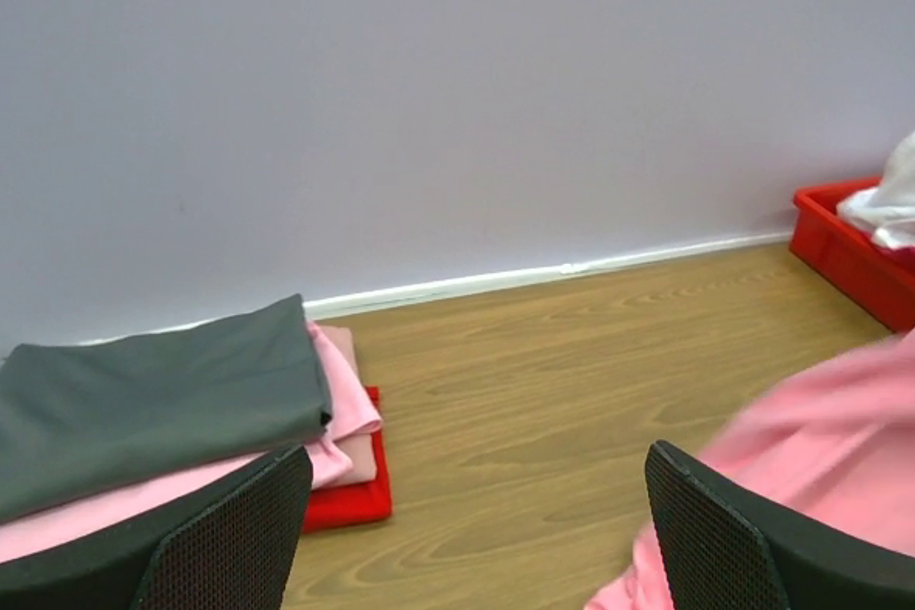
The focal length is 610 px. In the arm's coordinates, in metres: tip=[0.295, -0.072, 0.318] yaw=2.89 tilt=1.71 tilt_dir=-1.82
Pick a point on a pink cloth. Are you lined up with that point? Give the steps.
Pink cloth: pixel (56, 526)
Where the gripper would land if lowered straight down: below the picture
Error right in the picture ≈ -0.276 m
Error up in the picture ≈ 0.129 m
Picture right, in the arm's axes = (cos(yaw), sin(yaw)) = (cos(2.89), sin(2.89)) = (-0.969, 0.249)
Picture up, in the arm's axes = (-sin(yaw), cos(yaw)) = (-0.249, -0.969)
Move = error right * picture right + error up * picture up = -0.276 * (-0.969, 0.249) + 0.129 * (-0.249, -0.969) = (0.235, -0.194) m
Goal = tip + move = (0.295, -0.072) + (0.235, -0.194) = (0.530, -0.266) m
Distance to move = sqrt(0.235^2 + (-0.194)^2) = 0.305 m
Lined up (within 0.02 m)? 0.305 >= 0.02, so no
